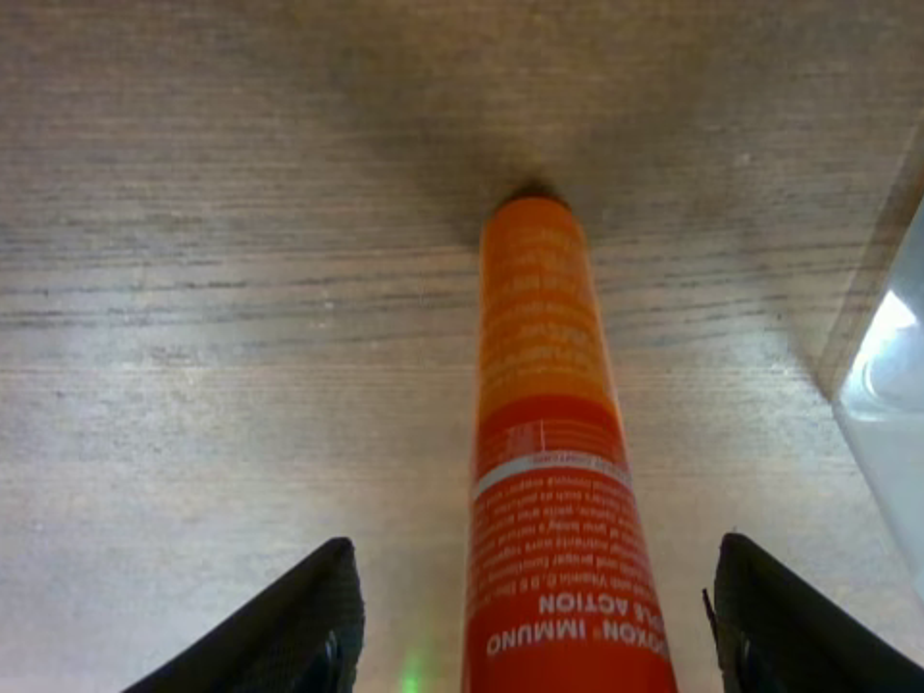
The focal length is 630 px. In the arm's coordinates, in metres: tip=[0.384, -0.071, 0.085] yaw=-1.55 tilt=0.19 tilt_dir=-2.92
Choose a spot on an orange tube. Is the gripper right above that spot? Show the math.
Orange tube: pixel (564, 628)
Going straight down, the gripper lands at: (528, 257)
Error right in the image ≈ 0.002 m
Error up in the image ≈ 0.018 m (measured in the arm's xy plane; from this camera angle, the point appears below the landing spot)
Image right, in the arm's axes = (cos(yaw), sin(yaw)) = (cos(-1.55), sin(-1.55)) = (0.021, -1.000)
Image up, in the arm's axes = (-sin(yaw), cos(yaw)) = (1.000, 0.021)
Move = error right * image right + error up * image up = 0.002 * (0.021, -1.000) + 0.018 * (1.000, 0.021) = (0.018, -0.002) m
Goal = tip + move = (0.384, -0.071) + (0.018, -0.002) = (0.402, -0.073) m
Length of the move = sqrt(0.018^2 + (-0.002)^2) = 0.018 m
Lined up (within 0.02 m)? 0.018 < 0.02, so yes
